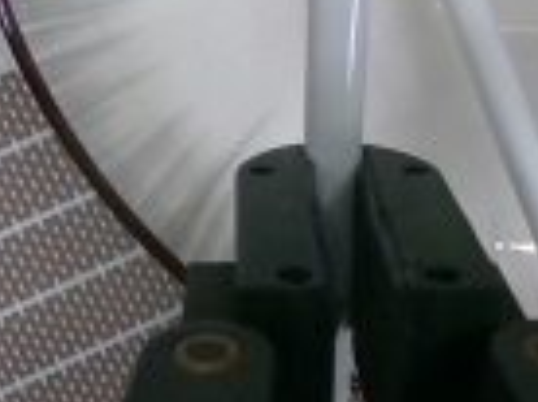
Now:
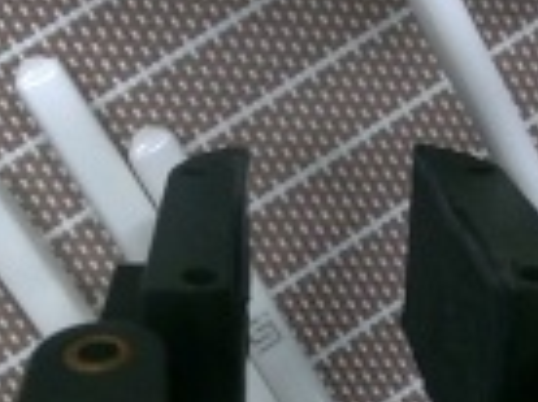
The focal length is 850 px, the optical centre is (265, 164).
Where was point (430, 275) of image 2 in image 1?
on the gripper
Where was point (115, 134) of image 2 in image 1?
out of view
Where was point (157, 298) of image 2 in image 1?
on the gripper
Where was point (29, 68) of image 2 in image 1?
out of view
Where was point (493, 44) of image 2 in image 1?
out of view
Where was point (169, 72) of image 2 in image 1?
out of view
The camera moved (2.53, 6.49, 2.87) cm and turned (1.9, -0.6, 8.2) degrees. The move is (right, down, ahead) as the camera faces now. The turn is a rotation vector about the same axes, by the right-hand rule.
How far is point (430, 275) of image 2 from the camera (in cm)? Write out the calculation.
Same point in image 1: it moves with the camera, so can't triangulate
Estimated depth ≈ 9.2 cm
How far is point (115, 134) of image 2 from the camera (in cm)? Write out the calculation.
Same point in image 1: out of view, so can't triangulate
Estimated depth ≈ 12.5 cm
